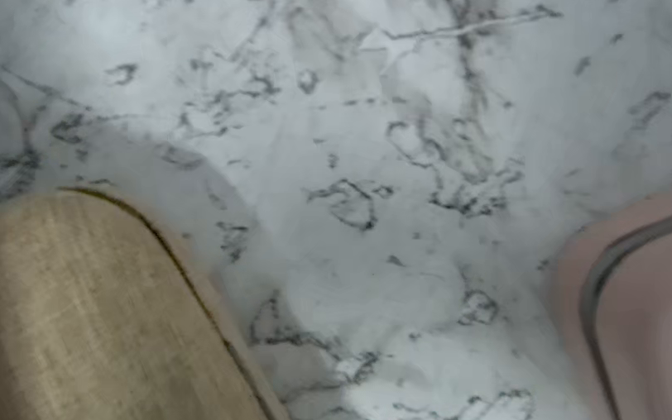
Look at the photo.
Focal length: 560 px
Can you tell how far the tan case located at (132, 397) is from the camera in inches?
It's roughly 3.9 in from the lens.

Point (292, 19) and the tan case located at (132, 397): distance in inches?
I get 3.2 in.

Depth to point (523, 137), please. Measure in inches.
Approximately 5.2 in.

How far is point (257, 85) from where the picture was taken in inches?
Looks like 5.0 in.

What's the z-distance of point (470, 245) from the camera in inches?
Estimated at 5.3 in.

